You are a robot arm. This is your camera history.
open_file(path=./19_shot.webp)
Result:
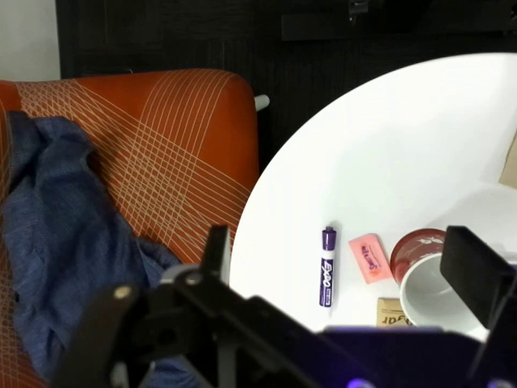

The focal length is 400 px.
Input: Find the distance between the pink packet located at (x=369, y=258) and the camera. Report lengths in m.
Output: 0.500 m
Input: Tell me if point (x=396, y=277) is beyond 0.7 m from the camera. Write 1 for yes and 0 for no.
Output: 0
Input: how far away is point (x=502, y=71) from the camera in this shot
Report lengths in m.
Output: 0.436 m
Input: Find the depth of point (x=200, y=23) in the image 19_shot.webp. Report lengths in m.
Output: 1.192 m
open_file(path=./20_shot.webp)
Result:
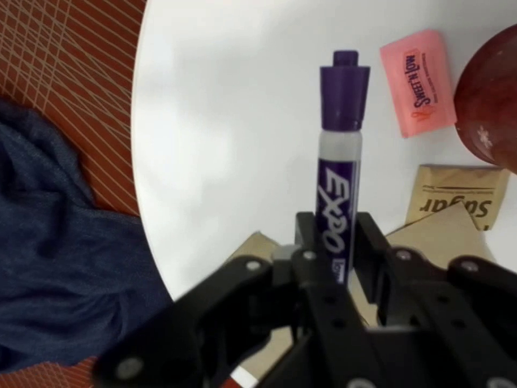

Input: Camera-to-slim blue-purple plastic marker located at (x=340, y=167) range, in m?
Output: 0.142 m
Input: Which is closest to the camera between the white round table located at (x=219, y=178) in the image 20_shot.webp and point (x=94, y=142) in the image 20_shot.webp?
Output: the white round table located at (x=219, y=178) in the image 20_shot.webp
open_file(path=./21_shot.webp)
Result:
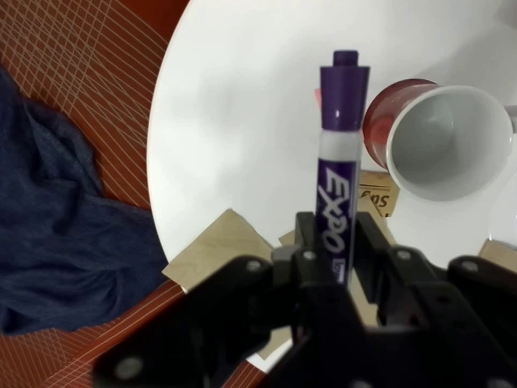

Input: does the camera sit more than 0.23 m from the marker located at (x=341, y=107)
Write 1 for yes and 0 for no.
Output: 0
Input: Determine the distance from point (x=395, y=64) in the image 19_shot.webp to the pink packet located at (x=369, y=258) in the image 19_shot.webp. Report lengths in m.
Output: 0.784 m
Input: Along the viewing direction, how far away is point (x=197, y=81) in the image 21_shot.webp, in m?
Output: 0.367 m
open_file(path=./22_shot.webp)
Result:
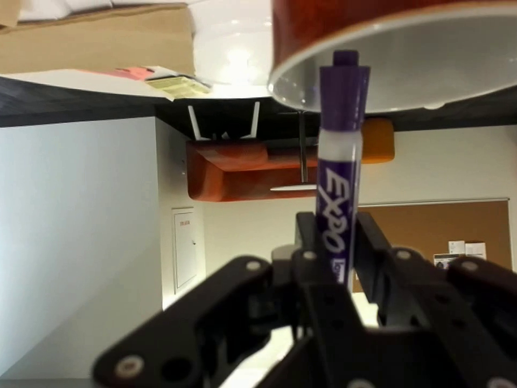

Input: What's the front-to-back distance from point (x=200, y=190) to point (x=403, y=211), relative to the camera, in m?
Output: 0.882 m
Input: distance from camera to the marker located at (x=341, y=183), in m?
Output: 0.148 m
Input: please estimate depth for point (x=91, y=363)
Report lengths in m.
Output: 3.365 m
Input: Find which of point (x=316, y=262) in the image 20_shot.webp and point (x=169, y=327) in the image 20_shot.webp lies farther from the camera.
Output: point (x=316, y=262) in the image 20_shot.webp
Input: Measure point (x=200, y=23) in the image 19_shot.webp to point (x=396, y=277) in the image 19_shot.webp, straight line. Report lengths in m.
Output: 1.007 m
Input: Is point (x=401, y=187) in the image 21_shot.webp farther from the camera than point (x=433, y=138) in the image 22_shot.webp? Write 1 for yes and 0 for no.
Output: 0
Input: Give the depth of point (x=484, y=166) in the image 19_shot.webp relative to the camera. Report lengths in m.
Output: 0.457 m
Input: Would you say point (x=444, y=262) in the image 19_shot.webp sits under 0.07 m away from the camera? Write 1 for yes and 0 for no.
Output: 0
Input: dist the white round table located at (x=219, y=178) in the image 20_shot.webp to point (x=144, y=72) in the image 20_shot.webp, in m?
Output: 0.083 m
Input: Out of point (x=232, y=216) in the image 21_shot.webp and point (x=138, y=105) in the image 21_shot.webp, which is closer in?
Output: point (x=232, y=216) in the image 21_shot.webp
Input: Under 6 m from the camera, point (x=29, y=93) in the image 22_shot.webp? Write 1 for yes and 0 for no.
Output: 1
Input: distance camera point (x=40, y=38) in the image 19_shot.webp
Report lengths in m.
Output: 1.126 m
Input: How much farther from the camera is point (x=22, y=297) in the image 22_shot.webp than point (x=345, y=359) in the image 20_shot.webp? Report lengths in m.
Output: 3.363 m
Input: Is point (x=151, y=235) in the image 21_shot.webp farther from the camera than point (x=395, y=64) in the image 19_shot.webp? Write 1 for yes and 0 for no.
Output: 0
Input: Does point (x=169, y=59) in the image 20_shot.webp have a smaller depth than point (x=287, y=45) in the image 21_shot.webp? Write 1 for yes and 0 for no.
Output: 1
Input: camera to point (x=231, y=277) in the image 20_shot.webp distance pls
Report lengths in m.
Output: 0.114 m
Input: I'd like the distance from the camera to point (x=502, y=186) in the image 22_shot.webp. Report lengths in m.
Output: 4.317 m
